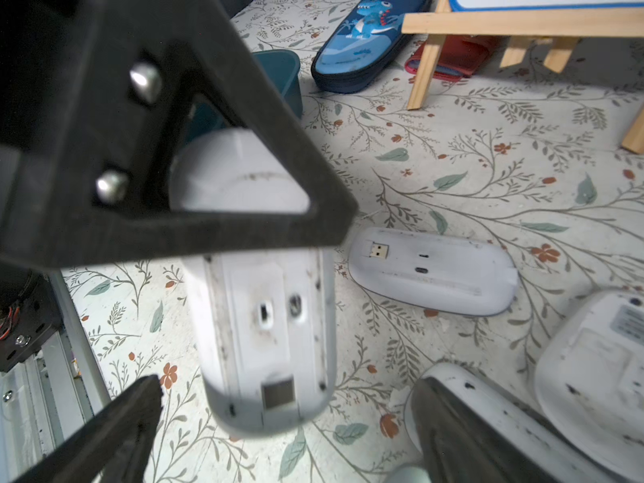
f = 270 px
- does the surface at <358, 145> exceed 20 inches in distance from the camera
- No.
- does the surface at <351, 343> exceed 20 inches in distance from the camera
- No.
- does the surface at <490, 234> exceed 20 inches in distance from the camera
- No.
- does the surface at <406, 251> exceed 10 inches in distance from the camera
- No.
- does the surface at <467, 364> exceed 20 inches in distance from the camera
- No.
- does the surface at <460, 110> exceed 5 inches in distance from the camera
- Yes.
